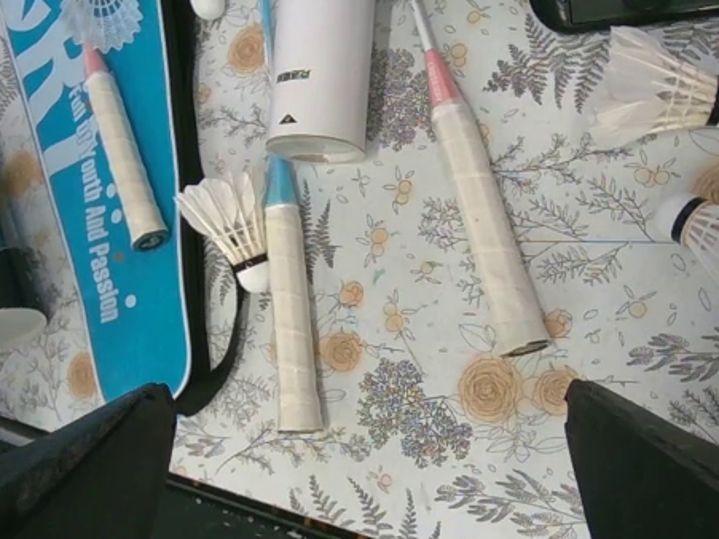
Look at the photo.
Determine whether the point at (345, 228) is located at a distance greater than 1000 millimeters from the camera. No
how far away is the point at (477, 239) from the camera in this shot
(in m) 0.411 meters or so.
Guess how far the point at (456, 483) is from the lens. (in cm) Depth: 41.6 centimeters.
